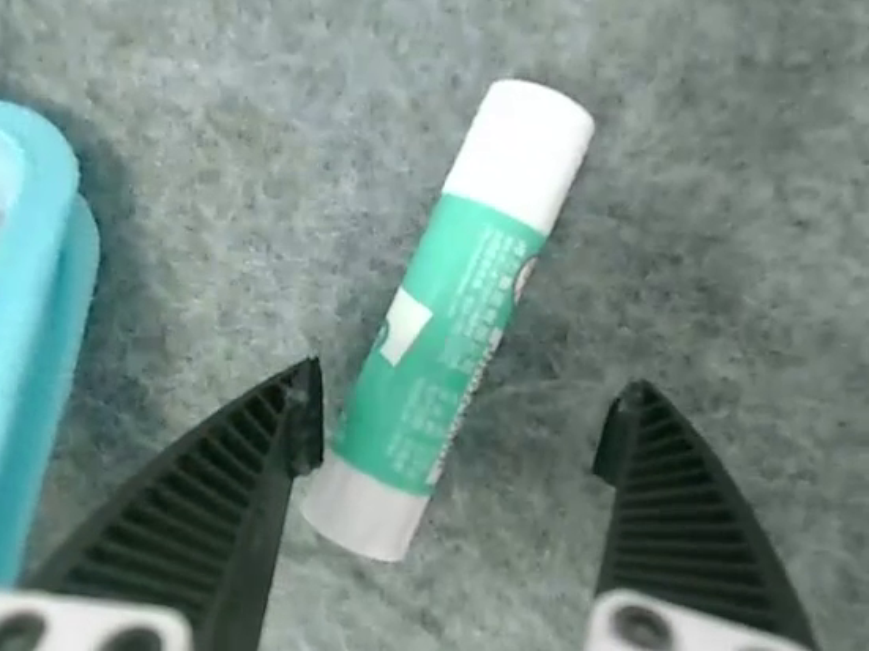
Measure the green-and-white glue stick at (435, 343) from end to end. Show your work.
Real size: about 8.5 cm
Edges: (345, 546), (549, 90)
Apparent size = sqrt((549 - 345)^2 + (546 - 90)^2) = 500 px
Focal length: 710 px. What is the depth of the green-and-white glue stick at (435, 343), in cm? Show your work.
Distance from the camera = focal length * real size / apparent size = 710 * 8.5 / 500 = 12.1 cm
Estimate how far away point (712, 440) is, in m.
0.13
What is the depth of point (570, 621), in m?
0.13
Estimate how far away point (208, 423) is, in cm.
10.7
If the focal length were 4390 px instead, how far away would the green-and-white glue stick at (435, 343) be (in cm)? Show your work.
Distance from the camera = focal length * real size / apparent size = 4390 * 8.5 / 500 = 74.6 cm
